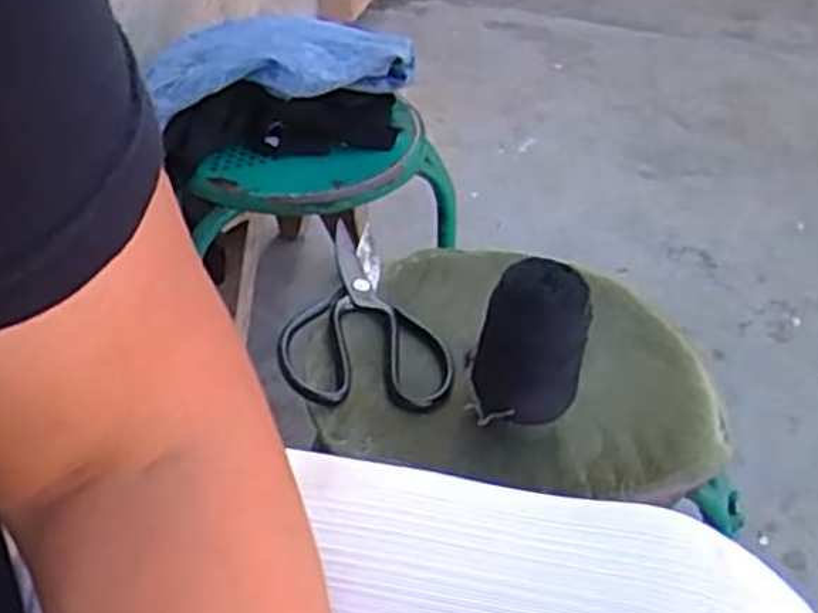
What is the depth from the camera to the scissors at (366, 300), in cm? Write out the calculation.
Edges: (337, 214), (337, 405)
Real size across the view: about 14.1 cm
Size in pixels = 405 - 214 = 191 px
Focal length: about 890 px
Distance = focal length * real size / size in pixels = 890 * 14.1 / 191 = 65.7 cm
